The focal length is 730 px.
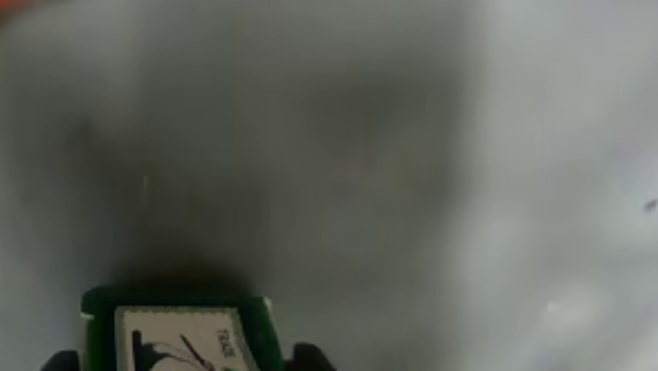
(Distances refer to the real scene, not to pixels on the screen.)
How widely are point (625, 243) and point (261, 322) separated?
0.059m

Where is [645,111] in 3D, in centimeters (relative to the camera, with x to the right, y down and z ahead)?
(4.4, -1.1, 11.3)

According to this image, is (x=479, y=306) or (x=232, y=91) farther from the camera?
(x=479, y=306)

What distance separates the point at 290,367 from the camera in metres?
0.089

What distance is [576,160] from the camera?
0.371 feet

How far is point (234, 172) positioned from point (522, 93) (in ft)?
0.135

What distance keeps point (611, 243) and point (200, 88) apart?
2.66 inches

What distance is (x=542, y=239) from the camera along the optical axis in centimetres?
11.7

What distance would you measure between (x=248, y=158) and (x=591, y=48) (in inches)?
1.94

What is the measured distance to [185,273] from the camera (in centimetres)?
10.4

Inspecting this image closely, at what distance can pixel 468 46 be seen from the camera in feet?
0.333

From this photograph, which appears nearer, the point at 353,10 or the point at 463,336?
the point at 353,10

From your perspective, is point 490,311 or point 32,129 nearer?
point 32,129

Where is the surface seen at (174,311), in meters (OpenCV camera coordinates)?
(-0.020, 0.016, 0.094)

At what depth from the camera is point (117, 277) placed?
0.101 metres

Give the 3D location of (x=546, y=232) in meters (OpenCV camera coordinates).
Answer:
(0.031, 0.007, 0.117)

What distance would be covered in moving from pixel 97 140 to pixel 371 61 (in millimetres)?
38

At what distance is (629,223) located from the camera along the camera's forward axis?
0.120 m

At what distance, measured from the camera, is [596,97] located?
0.110m

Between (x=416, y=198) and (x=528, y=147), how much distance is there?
1.7cm

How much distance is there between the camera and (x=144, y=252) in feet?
0.331
